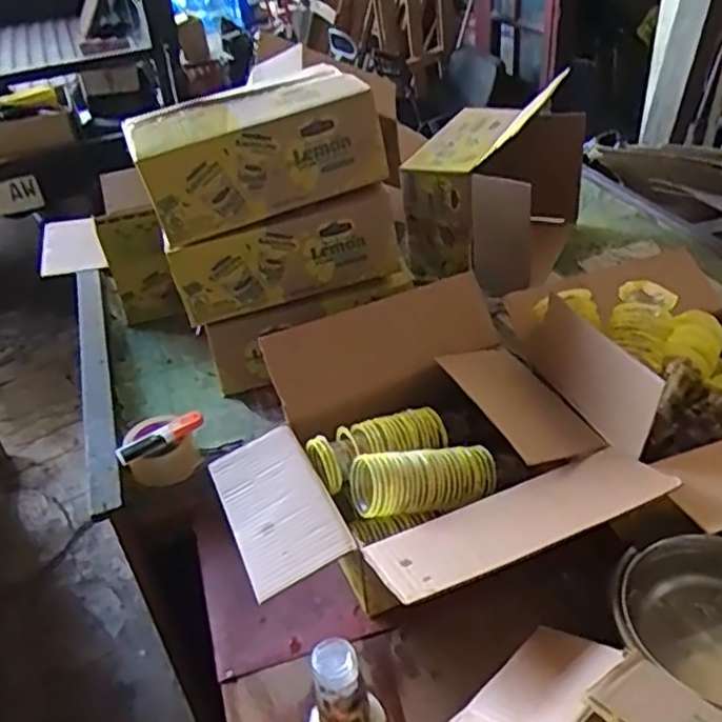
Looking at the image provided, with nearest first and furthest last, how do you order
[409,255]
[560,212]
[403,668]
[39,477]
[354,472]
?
[403,668], [354,472], [409,255], [560,212], [39,477]

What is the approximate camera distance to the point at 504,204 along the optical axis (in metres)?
1.203

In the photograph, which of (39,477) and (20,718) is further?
(39,477)

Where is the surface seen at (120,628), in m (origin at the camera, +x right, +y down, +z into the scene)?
(-0.562, 0.625, 1.644)

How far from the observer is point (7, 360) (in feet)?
8.400

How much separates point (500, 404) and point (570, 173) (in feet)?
2.322

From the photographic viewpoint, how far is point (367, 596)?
0.838 meters

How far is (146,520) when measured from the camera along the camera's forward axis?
97.9 cm

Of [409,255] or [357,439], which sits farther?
[409,255]

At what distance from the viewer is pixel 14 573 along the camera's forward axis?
1.722 meters

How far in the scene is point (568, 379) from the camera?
0.962 m

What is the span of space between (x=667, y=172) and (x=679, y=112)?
651 mm

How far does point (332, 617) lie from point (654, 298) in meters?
0.577

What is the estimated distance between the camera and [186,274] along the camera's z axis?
103.1 centimetres

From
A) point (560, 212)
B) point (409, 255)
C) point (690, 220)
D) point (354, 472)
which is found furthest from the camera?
point (690, 220)

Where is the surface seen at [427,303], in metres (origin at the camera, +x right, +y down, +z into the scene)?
(0.098, -0.084, 1.029)

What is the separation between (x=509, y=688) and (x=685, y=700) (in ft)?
0.521

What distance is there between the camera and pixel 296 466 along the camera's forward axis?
883 millimetres

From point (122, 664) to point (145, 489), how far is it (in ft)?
2.645

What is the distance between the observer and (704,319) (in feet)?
3.308

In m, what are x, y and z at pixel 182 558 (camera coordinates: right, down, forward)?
(-0.252, 0.279, 0.995)

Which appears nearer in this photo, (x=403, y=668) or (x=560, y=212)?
(x=403, y=668)

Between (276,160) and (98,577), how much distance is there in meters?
1.239
